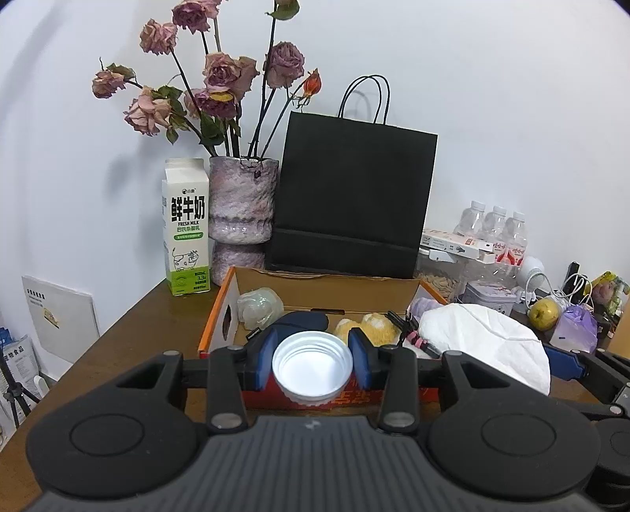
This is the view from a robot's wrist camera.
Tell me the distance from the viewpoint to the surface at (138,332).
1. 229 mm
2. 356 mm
2
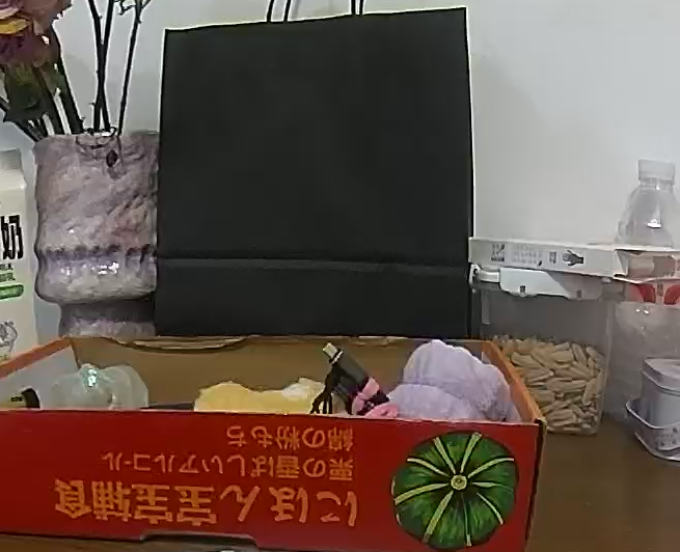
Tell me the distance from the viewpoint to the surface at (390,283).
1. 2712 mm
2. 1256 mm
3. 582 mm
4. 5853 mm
3
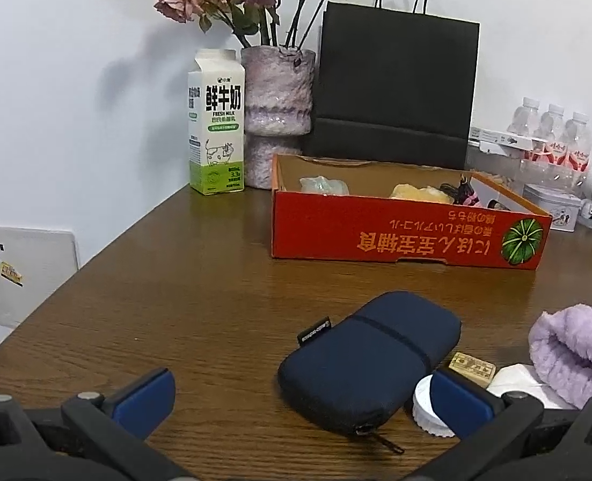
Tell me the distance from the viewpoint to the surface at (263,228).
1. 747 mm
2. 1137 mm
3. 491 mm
3
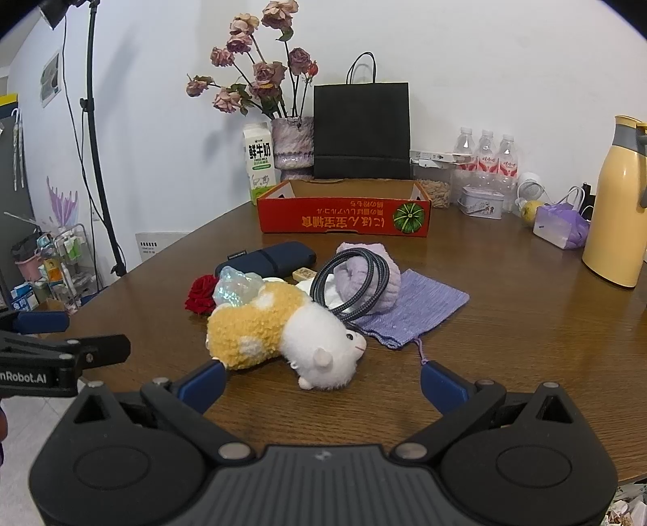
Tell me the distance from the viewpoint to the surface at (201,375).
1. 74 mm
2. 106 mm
2
